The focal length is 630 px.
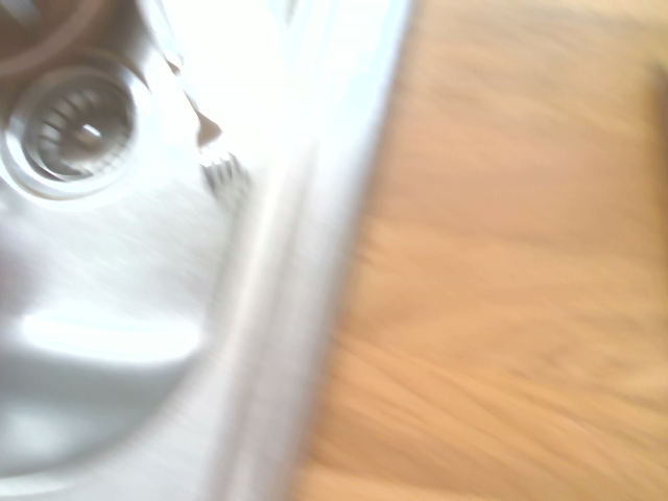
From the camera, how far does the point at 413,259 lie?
10.35 inches

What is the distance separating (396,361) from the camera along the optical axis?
10.21 inches

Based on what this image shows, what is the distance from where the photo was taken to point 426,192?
0.872 ft

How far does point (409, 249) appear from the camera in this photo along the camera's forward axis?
263mm

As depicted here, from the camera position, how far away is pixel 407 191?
266mm

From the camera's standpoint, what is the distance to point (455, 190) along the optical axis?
0.265 m

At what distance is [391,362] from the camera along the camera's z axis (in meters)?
0.259

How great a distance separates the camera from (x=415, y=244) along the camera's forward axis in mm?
264

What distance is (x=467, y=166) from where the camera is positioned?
26.6cm
